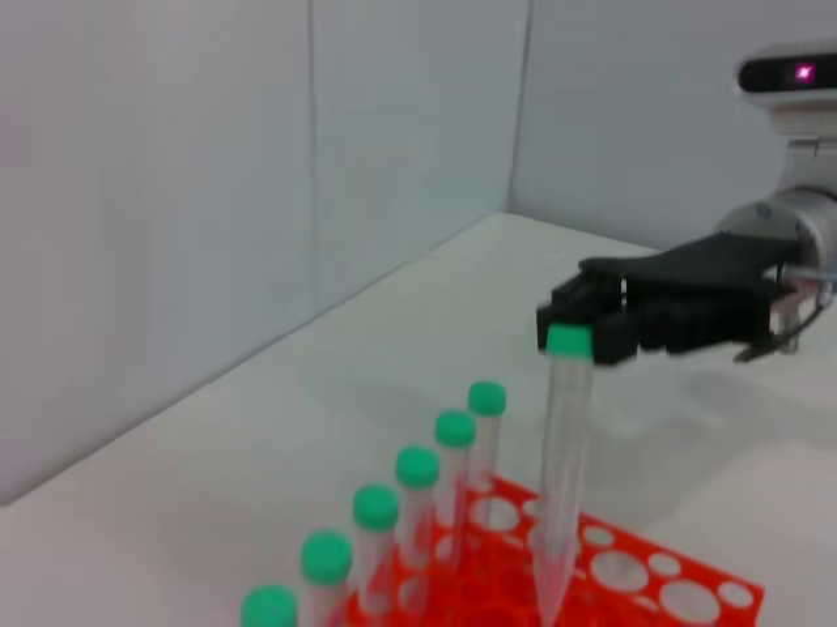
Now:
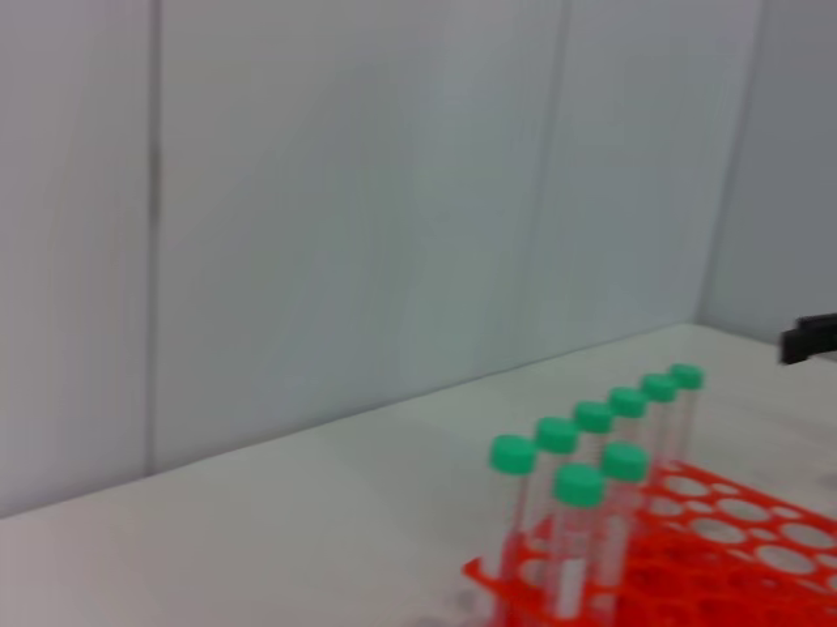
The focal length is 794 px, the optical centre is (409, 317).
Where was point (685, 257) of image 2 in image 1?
[492, 146]
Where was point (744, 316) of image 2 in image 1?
[555, 200]
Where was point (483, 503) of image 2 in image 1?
[278, 540]
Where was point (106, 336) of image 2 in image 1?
out of view
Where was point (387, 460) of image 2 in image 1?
[166, 494]
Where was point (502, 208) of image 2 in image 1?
[273, 150]
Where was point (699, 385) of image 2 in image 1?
[501, 410]
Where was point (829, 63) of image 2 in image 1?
out of view
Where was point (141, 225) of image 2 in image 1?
out of view
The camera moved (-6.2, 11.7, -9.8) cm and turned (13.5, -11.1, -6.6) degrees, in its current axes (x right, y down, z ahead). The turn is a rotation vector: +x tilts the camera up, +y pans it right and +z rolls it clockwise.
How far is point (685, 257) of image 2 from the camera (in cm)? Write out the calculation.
In image 1: (492, 146)
Lens distortion: small
Corrected for the turn = (492, 146) rotated by (-13.5, 11.1, 6.6) degrees = (659, 353)
Parallax in y = 353 - 257 = 96 px
Pixels from centre = 353 - 317 = 36 px
Depth = (focal length × move down - pixels from centre × move ahead) / parallax = (794 × 11.7 - 36 × (-9.8)) / 96 = (9289.8 - (-352.8)) / 96 = 9642.6 / 96 = 100.4 cm
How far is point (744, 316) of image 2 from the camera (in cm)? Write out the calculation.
In image 1: (555, 200)
Lens distortion: small
Corrected for the turn = (555, 200) rotated by (-13.5, 11.1, 6.6) degrees = (724, 415)
Parallax in y = 415 - 316 = 99 px
Pixels from centre = 415 - 317 = 98 px
Depth = (focal length × move down - pixels from centre × move ahead) / parallax = (794 × 11.7 - 98 × (-9.8)) / 99 = (9289.8 - (-960.4)) / 99 = 10250.2 / 99 = 103.5 cm
